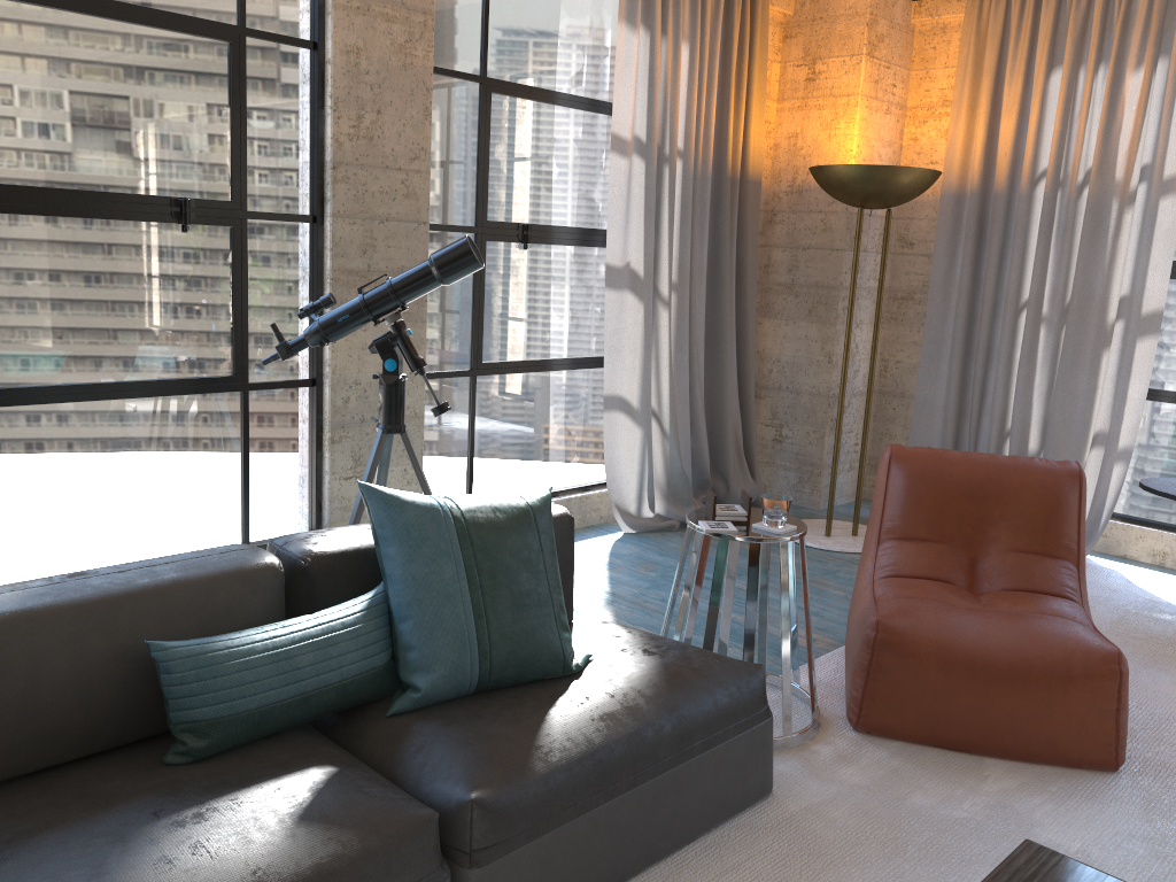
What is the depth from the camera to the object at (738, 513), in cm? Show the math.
Opposite edges: (696, 525), (797, 525)
Actual size across the view ≈ 29.5 cm
Size in the image = 797 - 696 = 101 px
Focal length ≈ 1020 px
Distance from the camera = focal length · actual size / size in the image = 1020 · 29.5 / 101 = 297.9 cm
